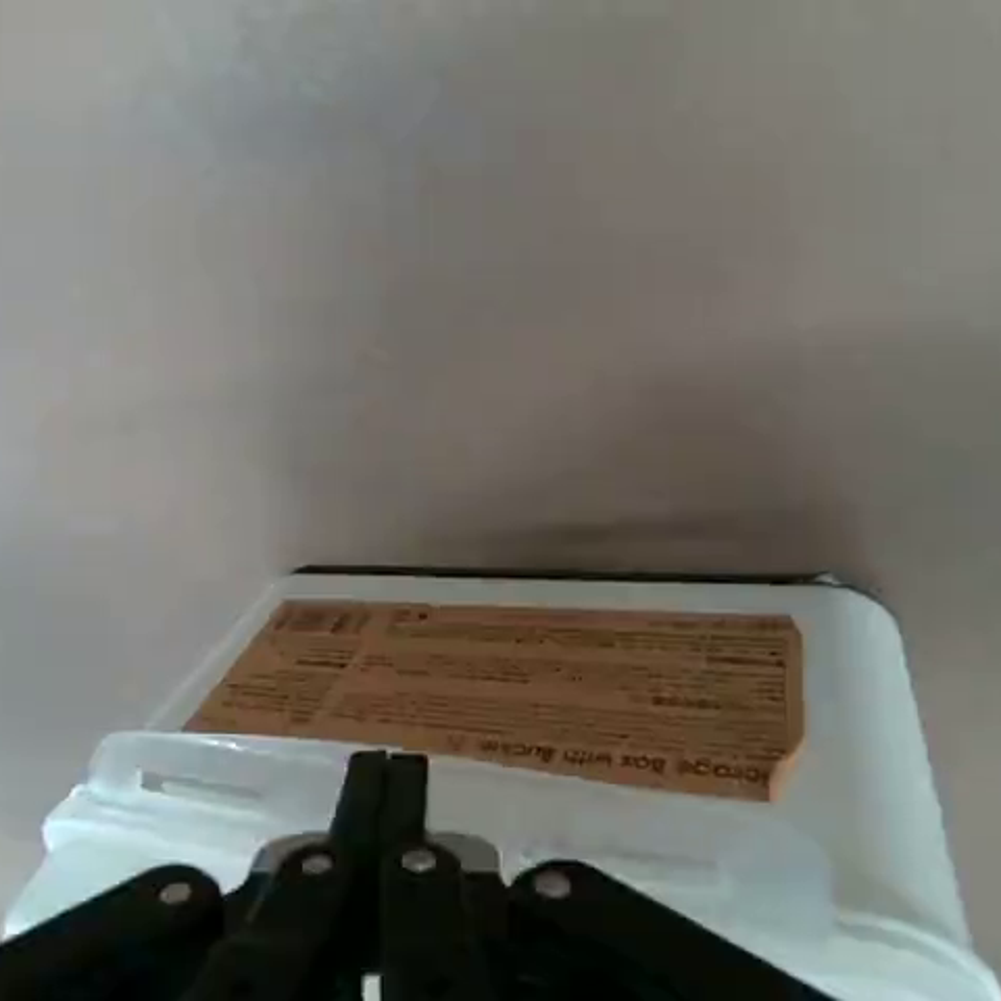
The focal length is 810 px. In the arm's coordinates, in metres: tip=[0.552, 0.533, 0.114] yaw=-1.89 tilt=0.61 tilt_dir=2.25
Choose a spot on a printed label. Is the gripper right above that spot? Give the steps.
Printed label: at (539, 689)
Spot straight below the gripper: (536, 494)
Gap right in the picture ≈ 0.017 m
Gap up in the picture ≈ -0.017 m
Picture right, in the arm's axes = (cos(yaw), sin(yaw)) = (cos(-1.89), sin(-1.89)) = (-0.314, -0.949)
Picture up, in the arm's axes = (-sin(yaw), cos(yaw)) = (0.949, -0.314)
Move = gap right × picture right + gap up × picture up = 0.017 × (-0.314, -0.949) + (-0.017) × (0.949, -0.314) = (-0.021, -0.011) m
New position = tip + move = (0.552, 0.533) + (-0.021, -0.011) = (0.531, 0.522) m
Distance to move = √((-0.021)² + (-0.011)²) = 0.024 m
Lined up (within 0.02 m)? 0.024 ≥ 0.02, so no
